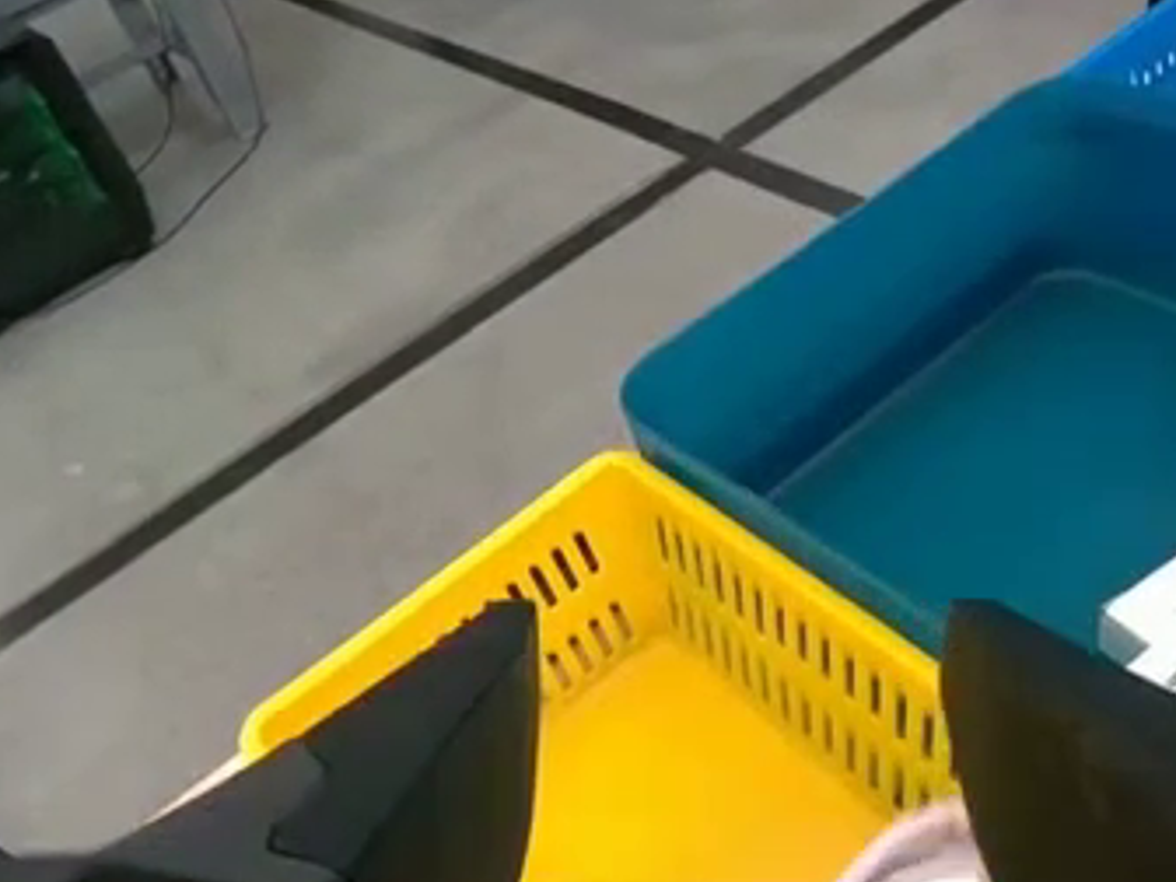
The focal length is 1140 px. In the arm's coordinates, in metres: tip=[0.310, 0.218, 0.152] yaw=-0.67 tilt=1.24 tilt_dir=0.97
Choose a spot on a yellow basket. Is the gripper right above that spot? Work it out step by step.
Yellow basket: pixel (568, 638)
Where the gripper would land: below the picture
Error right in the picture ~ -0.058 m
Error up in the picture ~ 0.122 m
Picture right, in the arm's axes = (cos(yaw), sin(yaw)) = (cos(-0.67), sin(-0.67)) = (0.784, -0.621)
Picture up, in the arm's axes = (-sin(yaw), cos(yaw)) = (0.621, 0.784)
Move = error right * picture right + error up * picture up = -0.058 * (0.784, -0.621) + 0.122 * (0.621, 0.784) = (0.030, 0.132) m
Goal = tip + move = (0.310, 0.218) + (0.030, 0.132) = (0.340, 0.350) m
Distance to move = sqrt(0.030**2 + 0.132**2) = 0.135 m
Lined up (within 0.02 m)? 0.135 >= 0.02, so no
